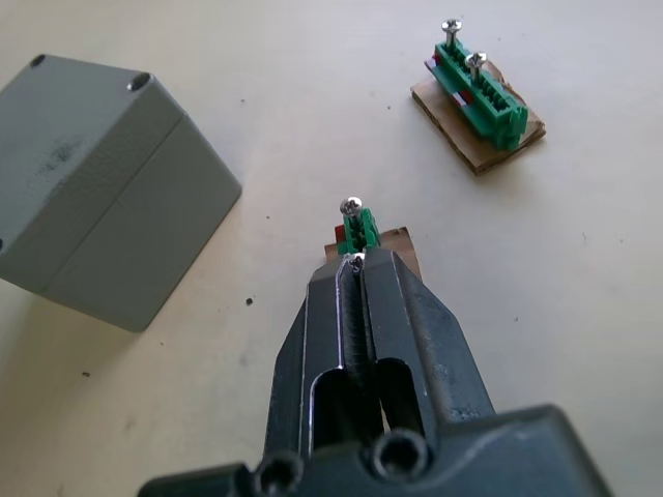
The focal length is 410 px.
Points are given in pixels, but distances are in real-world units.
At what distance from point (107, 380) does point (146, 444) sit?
1.16 inches

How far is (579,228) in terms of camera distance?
0.399 feet

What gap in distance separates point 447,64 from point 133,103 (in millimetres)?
108

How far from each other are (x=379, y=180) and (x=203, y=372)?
0.090m

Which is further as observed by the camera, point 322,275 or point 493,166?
point 493,166

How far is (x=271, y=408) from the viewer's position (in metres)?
0.065

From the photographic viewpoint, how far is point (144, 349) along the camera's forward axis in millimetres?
145

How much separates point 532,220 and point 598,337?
0.038 m

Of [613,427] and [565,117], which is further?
[565,117]

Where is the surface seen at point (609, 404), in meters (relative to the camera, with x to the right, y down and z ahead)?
(0.068, 0.039, 0.098)

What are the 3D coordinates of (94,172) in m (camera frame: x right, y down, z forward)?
(-0.069, -0.022, 0.117)

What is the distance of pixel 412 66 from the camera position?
17.2cm

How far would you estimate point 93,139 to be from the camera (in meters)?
0.118

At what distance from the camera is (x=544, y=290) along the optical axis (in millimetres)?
114

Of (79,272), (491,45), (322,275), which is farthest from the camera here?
(491,45)

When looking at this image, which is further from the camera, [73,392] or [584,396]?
[73,392]

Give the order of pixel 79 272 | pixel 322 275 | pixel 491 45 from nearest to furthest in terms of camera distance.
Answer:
pixel 322 275 → pixel 79 272 → pixel 491 45

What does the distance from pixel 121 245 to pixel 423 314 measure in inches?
4.15

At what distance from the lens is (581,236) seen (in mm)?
120

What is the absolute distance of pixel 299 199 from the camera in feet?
0.503

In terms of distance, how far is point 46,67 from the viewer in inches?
5.96

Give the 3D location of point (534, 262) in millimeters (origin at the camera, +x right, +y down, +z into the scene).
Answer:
(59, 5, 119)

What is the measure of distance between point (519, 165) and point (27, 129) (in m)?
0.164
